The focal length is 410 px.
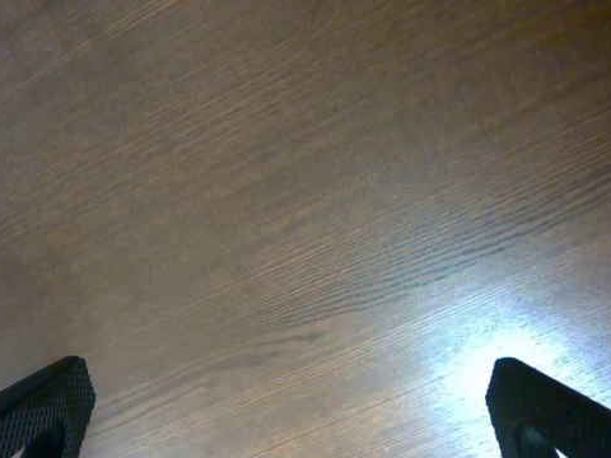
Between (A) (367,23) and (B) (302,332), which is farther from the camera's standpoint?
(B) (302,332)

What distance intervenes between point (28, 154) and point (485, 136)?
353 millimetres

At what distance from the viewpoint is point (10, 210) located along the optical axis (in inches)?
12.51

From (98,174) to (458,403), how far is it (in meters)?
0.344

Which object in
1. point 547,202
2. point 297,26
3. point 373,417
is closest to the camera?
point 297,26

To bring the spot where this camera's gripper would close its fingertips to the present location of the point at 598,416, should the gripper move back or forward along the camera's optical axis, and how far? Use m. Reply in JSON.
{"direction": "back", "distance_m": 0.028}

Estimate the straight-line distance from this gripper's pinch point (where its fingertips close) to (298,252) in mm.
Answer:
232

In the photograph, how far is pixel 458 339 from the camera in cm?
33.7

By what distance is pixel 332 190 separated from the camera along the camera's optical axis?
1.049 feet

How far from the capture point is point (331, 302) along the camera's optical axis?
332 millimetres

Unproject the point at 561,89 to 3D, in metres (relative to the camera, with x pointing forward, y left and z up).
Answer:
(0.313, -0.191, 0.104)

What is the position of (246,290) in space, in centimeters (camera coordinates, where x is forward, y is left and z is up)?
(32.9, 4.8, -4.9)

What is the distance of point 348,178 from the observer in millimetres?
319

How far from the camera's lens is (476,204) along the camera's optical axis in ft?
1.060

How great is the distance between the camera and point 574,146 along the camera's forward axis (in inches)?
12.53

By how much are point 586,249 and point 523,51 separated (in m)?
0.160

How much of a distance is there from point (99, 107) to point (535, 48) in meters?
0.329

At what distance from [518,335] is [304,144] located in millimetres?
229

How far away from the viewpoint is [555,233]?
1.073 ft

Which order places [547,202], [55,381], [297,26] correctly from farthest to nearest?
[547,202], [297,26], [55,381]

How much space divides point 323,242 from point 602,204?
0.216 metres

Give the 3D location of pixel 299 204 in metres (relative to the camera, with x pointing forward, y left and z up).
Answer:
(0.321, 0.005, 0.019)

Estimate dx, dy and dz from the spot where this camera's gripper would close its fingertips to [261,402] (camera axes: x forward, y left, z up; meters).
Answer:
(0.247, 0.032, -0.110)

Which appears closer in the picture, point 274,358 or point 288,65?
point 288,65

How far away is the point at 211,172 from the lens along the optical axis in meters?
0.317

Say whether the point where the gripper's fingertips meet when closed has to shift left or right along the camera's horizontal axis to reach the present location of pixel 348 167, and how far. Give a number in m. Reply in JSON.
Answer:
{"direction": "right", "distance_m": 0.037}

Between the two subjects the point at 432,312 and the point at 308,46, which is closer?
the point at 308,46
